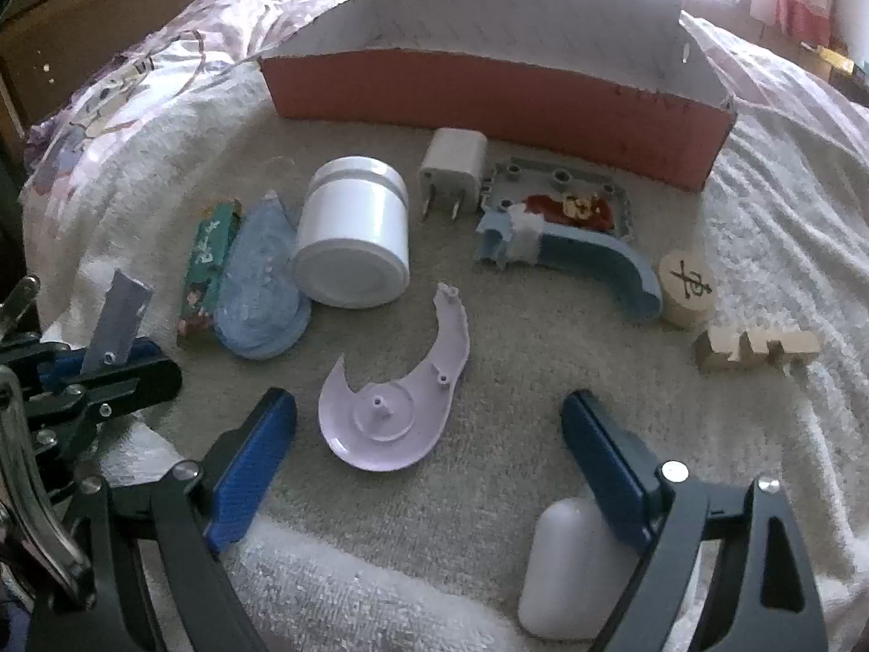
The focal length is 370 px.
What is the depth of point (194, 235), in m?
0.17
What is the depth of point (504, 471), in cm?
10.3
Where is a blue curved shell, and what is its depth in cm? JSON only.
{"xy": [587, 255], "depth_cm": 13.2}
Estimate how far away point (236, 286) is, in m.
0.14
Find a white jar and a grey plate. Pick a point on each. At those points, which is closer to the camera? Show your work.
White jar: pixel (352, 255), depth ≈ 11.3 cm
Grey plate: pixel (553, 178), depth ≈ 15.9 cm
Depths: 11.3 < 15.9
Closer: white jar
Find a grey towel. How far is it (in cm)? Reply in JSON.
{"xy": [502, 362], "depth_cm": 12.3}
